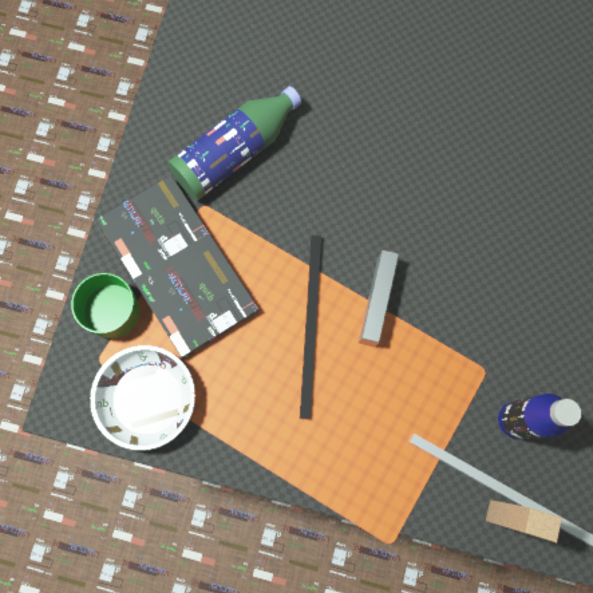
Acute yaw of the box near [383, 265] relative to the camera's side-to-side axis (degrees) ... 76
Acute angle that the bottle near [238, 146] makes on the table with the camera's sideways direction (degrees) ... 41
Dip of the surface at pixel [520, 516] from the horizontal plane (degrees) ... 90
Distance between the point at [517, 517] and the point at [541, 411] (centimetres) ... 12.7
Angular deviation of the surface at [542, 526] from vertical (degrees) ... 90
